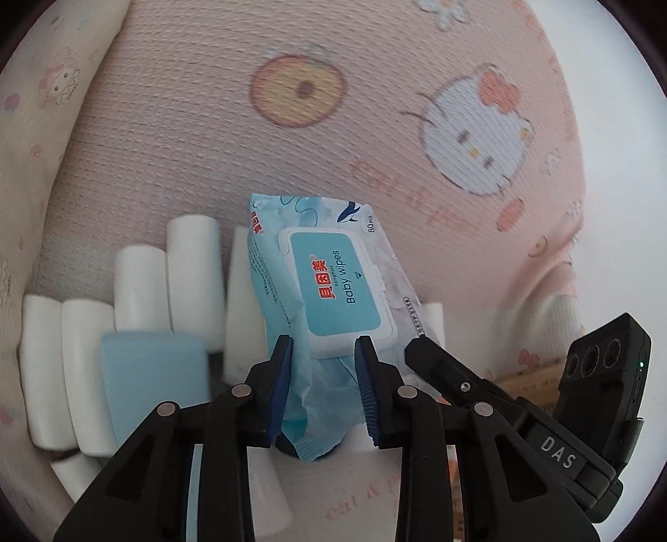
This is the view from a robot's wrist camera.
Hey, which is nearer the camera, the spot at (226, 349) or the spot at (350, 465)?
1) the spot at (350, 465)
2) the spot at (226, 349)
2
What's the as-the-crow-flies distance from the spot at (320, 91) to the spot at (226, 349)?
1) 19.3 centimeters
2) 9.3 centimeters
1
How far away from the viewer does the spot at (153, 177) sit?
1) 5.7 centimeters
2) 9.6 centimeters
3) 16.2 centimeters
3
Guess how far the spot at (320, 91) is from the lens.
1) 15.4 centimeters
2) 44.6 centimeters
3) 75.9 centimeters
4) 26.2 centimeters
1
